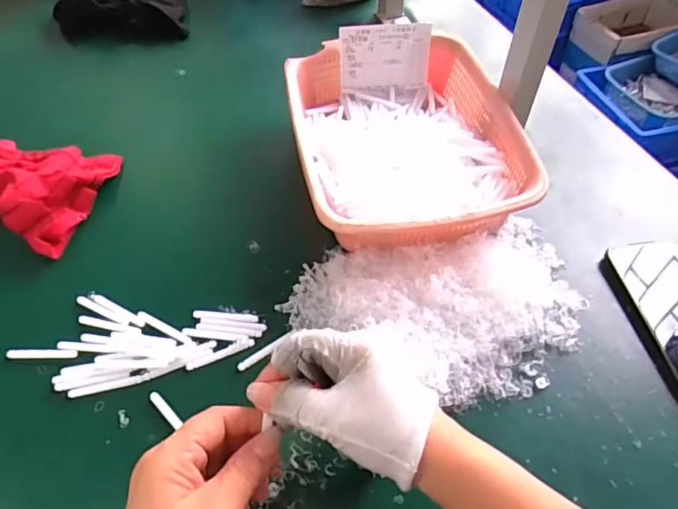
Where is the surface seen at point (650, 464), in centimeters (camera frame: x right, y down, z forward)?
(23.0, 15.5, 37.9)

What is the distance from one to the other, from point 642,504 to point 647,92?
1.285 metres

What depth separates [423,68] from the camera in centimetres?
62.2

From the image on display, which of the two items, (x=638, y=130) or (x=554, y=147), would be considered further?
(x=638, y=130)

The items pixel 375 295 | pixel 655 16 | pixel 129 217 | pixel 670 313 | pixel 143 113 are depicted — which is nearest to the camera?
pixel 375 295

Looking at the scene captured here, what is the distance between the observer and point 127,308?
0.468 m

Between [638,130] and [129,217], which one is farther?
[638,130]

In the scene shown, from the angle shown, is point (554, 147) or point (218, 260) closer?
point (218, 260)

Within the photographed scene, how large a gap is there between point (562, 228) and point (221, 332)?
1.135 ft

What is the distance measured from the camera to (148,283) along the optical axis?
493mm

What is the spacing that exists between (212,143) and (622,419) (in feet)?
1.787

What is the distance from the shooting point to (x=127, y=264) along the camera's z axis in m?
0.512

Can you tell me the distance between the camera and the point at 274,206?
0.564 m

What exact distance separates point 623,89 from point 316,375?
1337 mm

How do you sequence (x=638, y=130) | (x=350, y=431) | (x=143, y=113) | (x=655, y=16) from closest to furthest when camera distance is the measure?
(x=350, y=431) → (x=143, y=113) → (x=638, y=130) → (x=655, y=16)

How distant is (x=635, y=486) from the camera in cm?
37.0

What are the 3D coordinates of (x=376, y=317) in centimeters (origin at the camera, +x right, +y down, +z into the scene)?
(3.2, 5.3, 43.4)

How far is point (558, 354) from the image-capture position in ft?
1.420

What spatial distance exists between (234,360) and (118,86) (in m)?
0.487

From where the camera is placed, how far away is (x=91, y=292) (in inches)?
18.81

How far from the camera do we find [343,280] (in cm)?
45.0

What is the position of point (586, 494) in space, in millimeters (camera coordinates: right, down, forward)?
(179, 174, 370)

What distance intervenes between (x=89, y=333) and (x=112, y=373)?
0.160 feet
